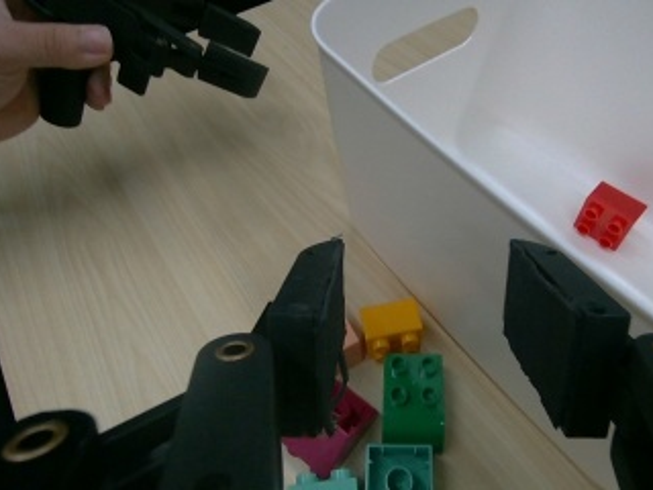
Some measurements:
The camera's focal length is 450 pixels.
Q1. teleop here, will the red block located at column 611, row 211 fit between the pads at 2 centimeters open? Write 1 for yes and 0 for no.
A1. 0

Q2. Please tell me the depth of the red block located at column 611, row 211 as seen from the camera. (Unit: centimetres)
A2. 27.2

Q3. depth from camera for the white bin located at column 649, row 96
(Unit: centimetres)
A3. 26.4

